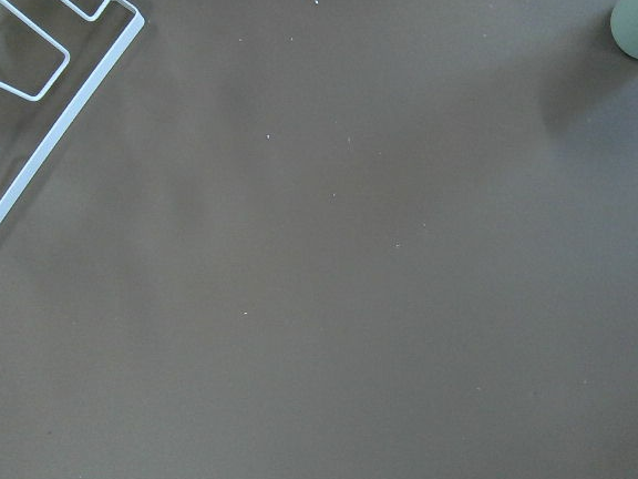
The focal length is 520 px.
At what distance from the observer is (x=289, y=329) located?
37.5 cm

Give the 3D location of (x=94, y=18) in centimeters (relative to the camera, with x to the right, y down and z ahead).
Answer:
(-16.8, -16.6, 38.6)

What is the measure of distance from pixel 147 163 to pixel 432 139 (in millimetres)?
213

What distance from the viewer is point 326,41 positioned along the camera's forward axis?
15.39 inches

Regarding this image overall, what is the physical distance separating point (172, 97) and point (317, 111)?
0.110 metres

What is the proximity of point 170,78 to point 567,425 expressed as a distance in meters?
0.387

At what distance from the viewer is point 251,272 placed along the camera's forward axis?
37.8 centimetres

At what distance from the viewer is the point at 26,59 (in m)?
0.391

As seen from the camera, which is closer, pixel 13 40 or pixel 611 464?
pixel 611 464

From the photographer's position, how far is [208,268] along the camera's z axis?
0.379 metres

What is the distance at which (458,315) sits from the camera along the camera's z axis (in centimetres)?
37.5

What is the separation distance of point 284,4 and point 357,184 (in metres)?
0.149

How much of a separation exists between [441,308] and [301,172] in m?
0.143

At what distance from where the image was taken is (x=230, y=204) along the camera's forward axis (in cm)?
38.2

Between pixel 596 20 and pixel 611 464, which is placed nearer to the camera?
pixel 611 464

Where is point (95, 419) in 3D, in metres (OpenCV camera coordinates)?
(-0.161, 0.130, 0.372)

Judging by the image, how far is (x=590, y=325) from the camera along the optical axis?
37.3 cm

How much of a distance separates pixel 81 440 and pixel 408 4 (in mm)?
403

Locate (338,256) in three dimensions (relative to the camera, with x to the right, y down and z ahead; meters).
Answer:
(0.014, 0.013, 0.379)

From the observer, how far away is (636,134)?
0.384 meters
